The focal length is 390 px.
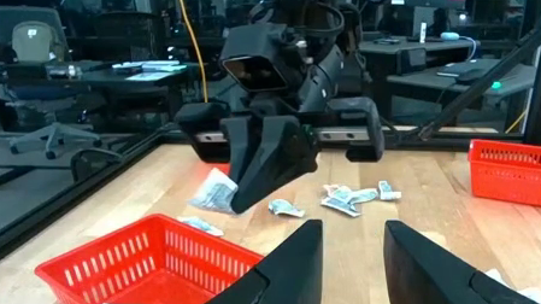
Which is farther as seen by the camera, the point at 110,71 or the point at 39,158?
the point at 39,158

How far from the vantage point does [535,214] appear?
0.469 m

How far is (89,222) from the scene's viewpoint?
0.506 m

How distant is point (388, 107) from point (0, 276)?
104.4 centimetres

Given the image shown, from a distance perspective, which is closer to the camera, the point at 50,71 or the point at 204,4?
the point at 50,71

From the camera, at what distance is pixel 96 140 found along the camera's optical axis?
323.3 centimetres

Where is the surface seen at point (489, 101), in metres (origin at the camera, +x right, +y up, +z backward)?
(0.585, 0.135, -0.980)

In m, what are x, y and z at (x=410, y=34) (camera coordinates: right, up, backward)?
(0.527, 0.443, -1.431)

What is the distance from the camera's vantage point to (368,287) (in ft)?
1.166

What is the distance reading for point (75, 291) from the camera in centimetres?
33.8

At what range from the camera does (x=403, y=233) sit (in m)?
0.091

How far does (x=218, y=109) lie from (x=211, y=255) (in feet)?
0.428

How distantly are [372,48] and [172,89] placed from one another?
4.284 feet

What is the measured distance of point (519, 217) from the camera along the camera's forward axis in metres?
0.464

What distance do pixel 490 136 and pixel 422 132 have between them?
157 mm

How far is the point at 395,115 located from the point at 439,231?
799 mm

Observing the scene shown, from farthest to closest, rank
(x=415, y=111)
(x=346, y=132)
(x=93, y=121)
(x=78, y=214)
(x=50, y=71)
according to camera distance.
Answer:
(x=93, y=121) → (x=50, y=71) → (x=415, y=111) → (x=78, y=214) → (x=346, y=132)

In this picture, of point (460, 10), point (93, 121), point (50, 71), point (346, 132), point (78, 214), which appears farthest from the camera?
point (93, 121)

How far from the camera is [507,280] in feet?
1.142

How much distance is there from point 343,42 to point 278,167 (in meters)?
0.168

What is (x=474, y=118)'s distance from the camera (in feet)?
3.357

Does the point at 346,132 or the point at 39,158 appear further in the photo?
the point at 39,158

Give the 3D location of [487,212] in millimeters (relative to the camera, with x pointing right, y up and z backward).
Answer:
(285, -80, -478)
